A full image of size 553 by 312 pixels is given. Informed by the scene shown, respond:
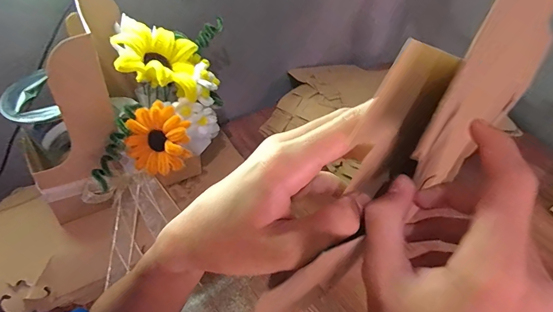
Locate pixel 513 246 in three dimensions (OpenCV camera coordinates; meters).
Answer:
(0.092, 0.035, 0.136)

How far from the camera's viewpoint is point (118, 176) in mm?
410

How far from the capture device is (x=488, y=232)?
0.459 feet

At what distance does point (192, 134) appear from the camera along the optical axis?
0.420 metres

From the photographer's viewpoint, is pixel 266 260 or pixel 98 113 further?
pixel 98 113

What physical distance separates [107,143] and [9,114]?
0.088 metres

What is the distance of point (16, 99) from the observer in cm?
34.7

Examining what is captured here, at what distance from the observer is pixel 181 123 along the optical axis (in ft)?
1.185

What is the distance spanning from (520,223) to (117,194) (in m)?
0.398

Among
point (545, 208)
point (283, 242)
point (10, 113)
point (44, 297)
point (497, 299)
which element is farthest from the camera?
point (545, 208)

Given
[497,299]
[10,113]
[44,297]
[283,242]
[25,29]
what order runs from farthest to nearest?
[25,29] → [44,297] → [10,113] → [283,242] → [497,299]

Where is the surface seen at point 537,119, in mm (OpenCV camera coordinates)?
(496, -70, 664)

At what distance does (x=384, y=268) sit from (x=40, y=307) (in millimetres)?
390

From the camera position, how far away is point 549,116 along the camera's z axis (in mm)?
643

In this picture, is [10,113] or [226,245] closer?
[226,245]

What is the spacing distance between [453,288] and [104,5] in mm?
410

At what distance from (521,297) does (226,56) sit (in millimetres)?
551

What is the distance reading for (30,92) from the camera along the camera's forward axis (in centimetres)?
35.6

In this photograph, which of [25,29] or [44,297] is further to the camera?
[25,29]

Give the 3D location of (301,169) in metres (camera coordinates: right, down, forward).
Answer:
(0.012, 0.007, 0.170)

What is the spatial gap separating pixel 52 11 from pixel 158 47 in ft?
0.450

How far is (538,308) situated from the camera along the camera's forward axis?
13.5cm

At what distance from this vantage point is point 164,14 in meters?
0.487
